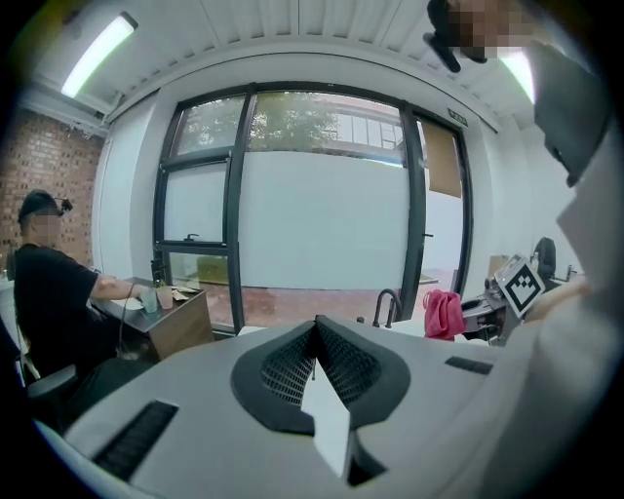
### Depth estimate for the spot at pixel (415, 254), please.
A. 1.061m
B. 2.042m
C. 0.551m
A

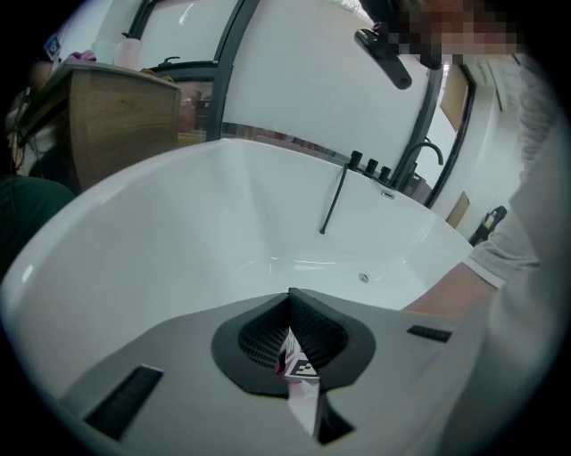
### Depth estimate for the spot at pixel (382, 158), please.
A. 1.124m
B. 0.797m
B

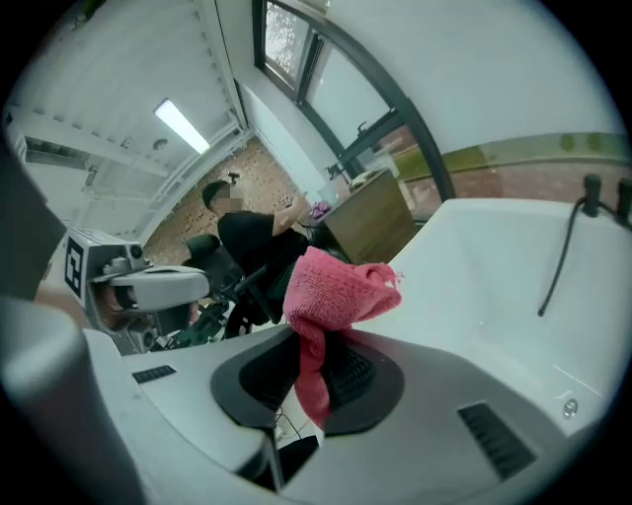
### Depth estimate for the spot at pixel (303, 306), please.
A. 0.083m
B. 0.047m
A

